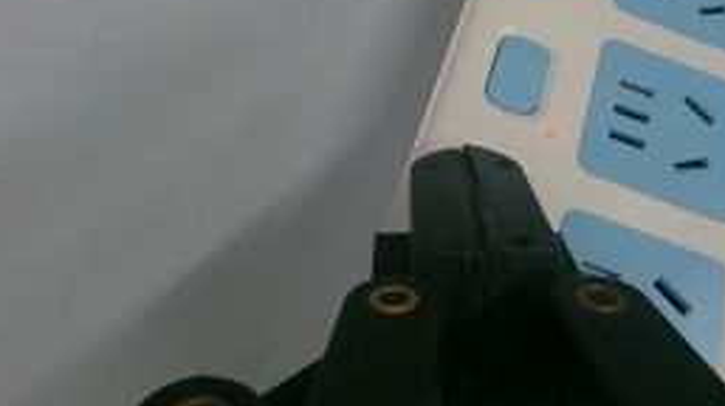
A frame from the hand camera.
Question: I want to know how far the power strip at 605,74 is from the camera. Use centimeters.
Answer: I'd say 13.1 centimeters.

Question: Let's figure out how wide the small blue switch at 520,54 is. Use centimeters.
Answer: Maybe 1.1 centimeters.

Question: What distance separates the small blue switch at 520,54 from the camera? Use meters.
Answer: 0.130 meters from the camera.

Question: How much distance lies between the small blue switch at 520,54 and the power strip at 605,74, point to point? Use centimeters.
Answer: Around 1.9 centimeters.

